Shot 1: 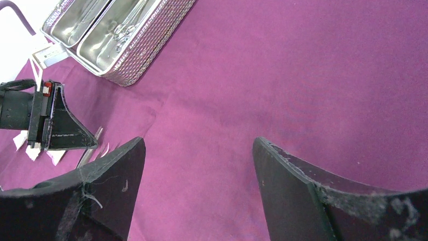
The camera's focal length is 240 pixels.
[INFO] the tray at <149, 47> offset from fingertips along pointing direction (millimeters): 270
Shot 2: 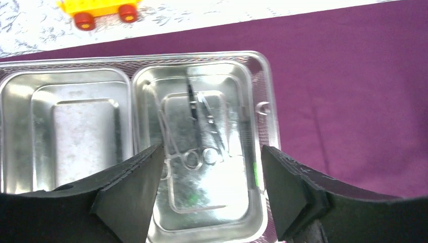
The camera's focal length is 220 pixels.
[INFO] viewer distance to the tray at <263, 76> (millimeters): 277
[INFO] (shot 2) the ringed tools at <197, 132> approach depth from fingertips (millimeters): 116
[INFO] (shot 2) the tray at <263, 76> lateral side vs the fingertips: right
